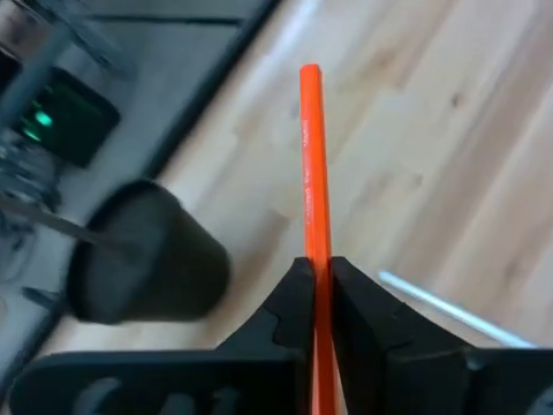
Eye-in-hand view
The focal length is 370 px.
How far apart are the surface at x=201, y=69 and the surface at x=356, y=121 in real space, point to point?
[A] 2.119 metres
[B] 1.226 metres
A
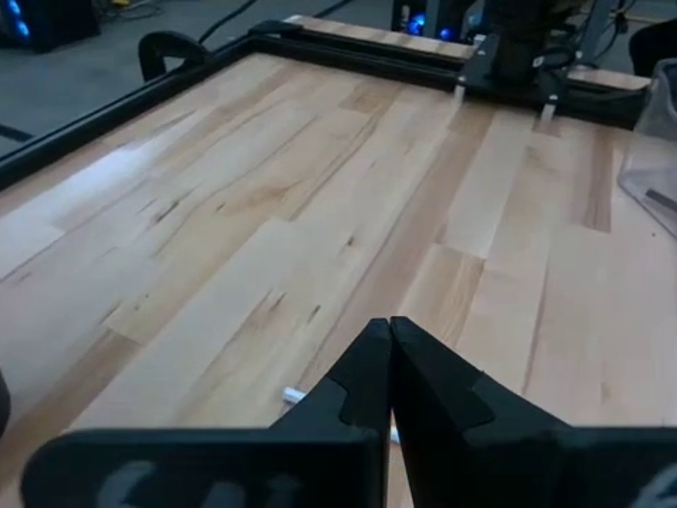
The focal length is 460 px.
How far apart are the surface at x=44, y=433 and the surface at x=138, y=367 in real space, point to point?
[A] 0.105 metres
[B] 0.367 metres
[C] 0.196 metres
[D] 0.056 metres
D
